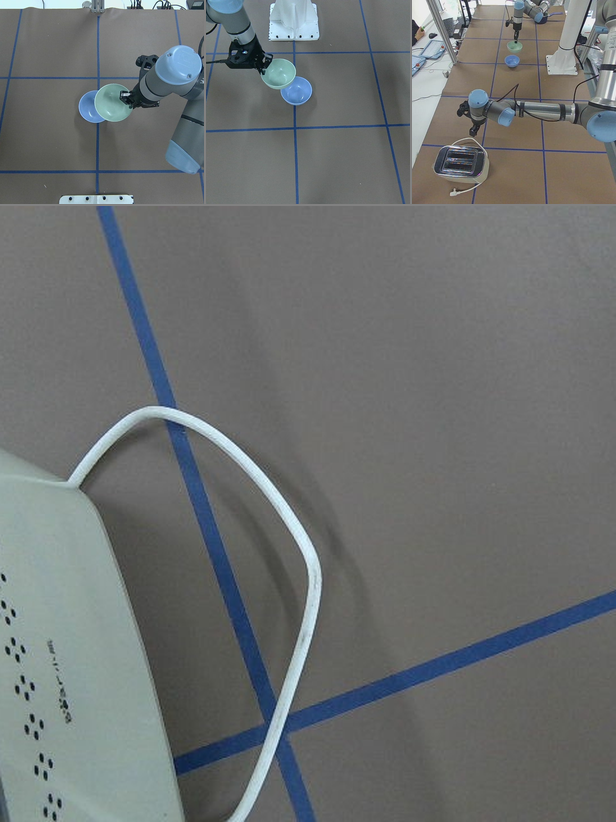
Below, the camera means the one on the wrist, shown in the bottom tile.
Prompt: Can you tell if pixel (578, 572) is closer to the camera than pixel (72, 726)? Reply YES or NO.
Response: NO

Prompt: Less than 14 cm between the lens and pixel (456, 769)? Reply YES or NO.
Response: NO

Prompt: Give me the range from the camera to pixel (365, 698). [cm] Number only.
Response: 34.2

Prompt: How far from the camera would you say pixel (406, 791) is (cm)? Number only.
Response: 33.2

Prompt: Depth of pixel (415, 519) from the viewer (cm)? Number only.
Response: 35.7

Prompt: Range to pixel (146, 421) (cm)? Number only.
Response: 38.0

